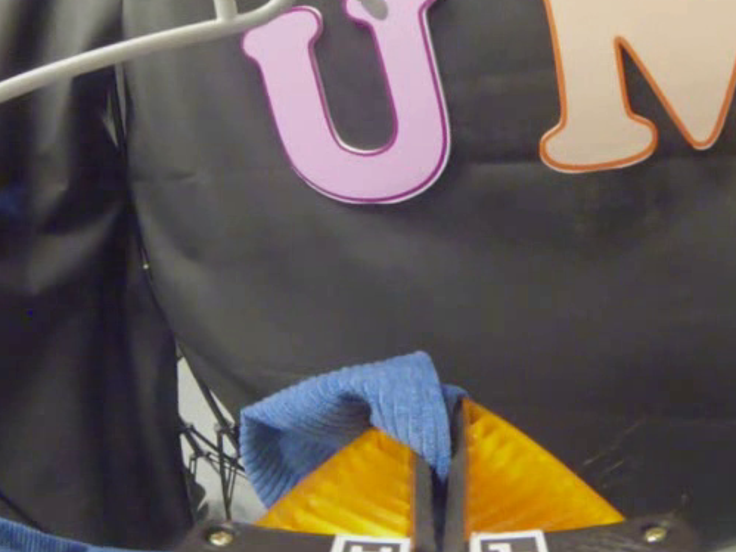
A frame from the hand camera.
Q1. Work out how far pixel <574, 208> is from the camera's viewpoint.
A. 88 cm
B. 44 cm
A1. B

Q2. How far off is pixel <680, 133> from pixel <450, 549>?
A. 68 cm
B. 44 cm
C. 107 cm
D. 28 cm
A2. B

Q3. Which has the larger distance to the camera, pixel <680, 133> or pixel <319, 104>?
A. pixel <319, 104>
B. pixel <680, 133>
A3. A

Q4. Let me know the depth of pixel <294, 523>.
A. 17 cm
B. 9 cm
C. 4 cm
A4. B

Q5. Depth reading at pixel <320, 109>?
A. 54 cm
B. 107 cm
C. 212 cm
A5. A

Q6. what's the real distance pixel <319, 104> to pixel <294, 523>
A. 55 cm
B. 34 cm
A6. A

